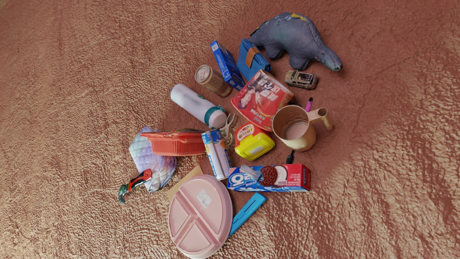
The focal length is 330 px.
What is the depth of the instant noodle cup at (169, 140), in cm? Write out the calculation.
Edges: (140, 135), (204, 131)
True size across the line of sight ≈ 18.7 cm
Size in the image = √((204 − 140)² + (135 − 131)²) = 64 px
Distance from the camera = focal length × true size / size in the image = 330 × 18.7 / 64 = 96.4 cm
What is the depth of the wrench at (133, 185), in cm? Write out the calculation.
Edges: (118, 198), (150, 169)
True size across the line of sight ≈ 13.9 cm
Size in the image = √((150 − 118)² + (198 − 169)²) = 43 px
Distance from the camera = focal length × true size / size in the image = 330 × 13.9 / 43 = 106.7 cm
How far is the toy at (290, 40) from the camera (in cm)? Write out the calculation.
Edges: (280, 13), (337, 70)
True size across the line of sight ≈ 21.4 cm
Size in the image = √((337 − 280)² + (70 − 13)²) = 81 px
Distance from the camera = focal length × true size / size in the image = 330 × 21.4 / 81 = 87.2 cm
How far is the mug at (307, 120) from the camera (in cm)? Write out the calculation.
Edges: (272, 128), (333, 128)
True size across the line of sight ≈ 14.0 cm
Size in the image = 333 − 272 = 61 px
Distance from the camera = focal length × true size / size in the image = 330 × 14.0 / 61 = 75.7 cm
